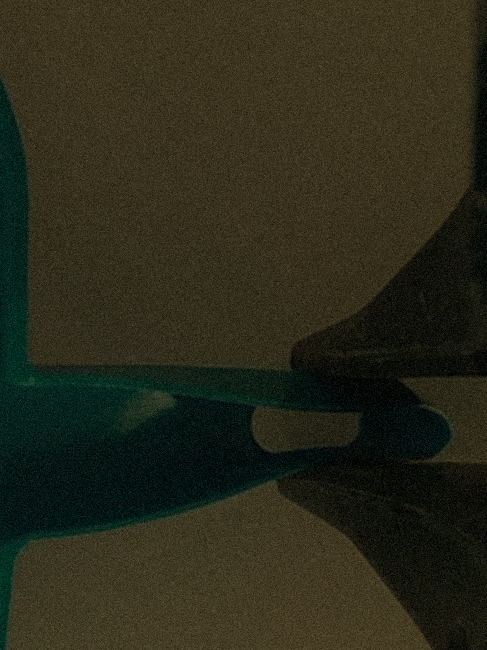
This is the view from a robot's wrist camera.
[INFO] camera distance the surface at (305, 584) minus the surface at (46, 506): 0.055m
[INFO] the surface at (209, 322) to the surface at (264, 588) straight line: 0.051m
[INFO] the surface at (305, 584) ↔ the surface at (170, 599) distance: 0.025m
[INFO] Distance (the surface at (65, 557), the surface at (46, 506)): 0.058m
